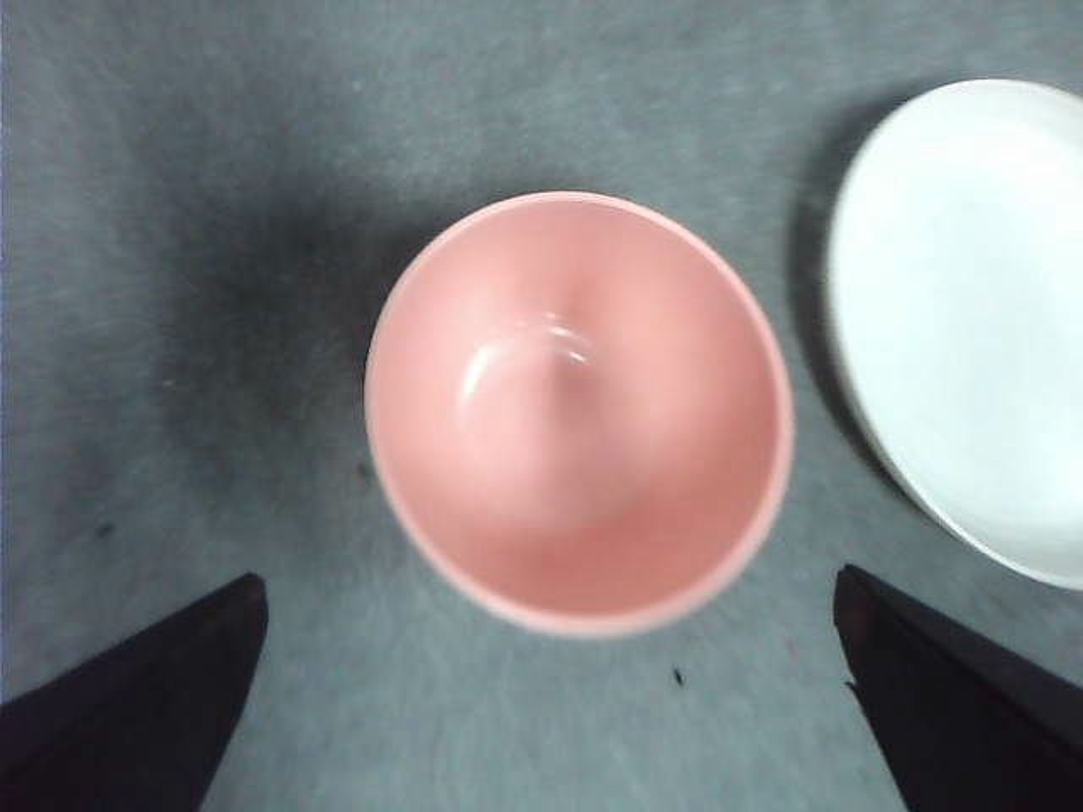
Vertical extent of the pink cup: 5.5 cm
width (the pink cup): 12.3 cm
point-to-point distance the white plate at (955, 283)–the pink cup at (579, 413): 16.8 cm
